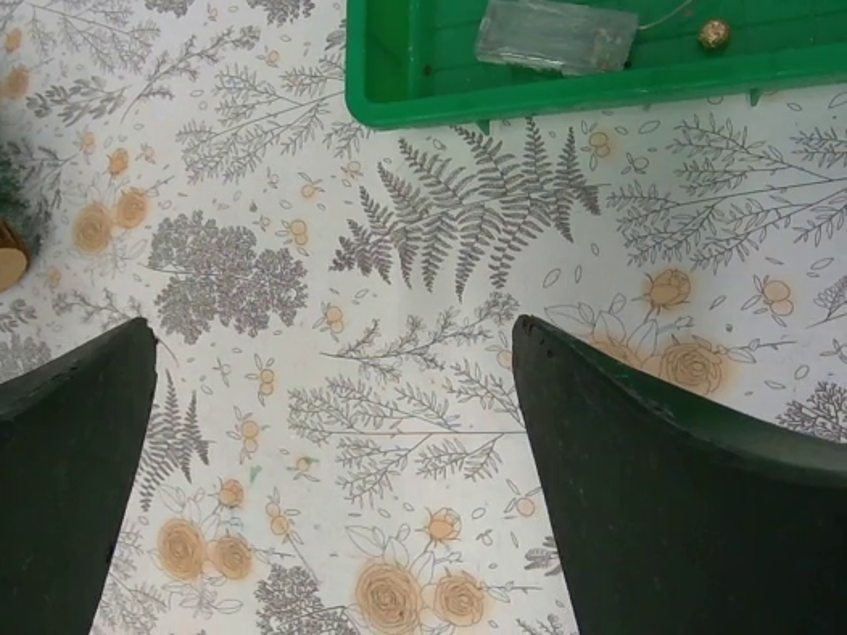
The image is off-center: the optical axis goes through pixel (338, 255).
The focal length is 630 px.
pos of the small gold bead relative to cam, x right, y down, z forward, in mm
=> (180, -106, 299)
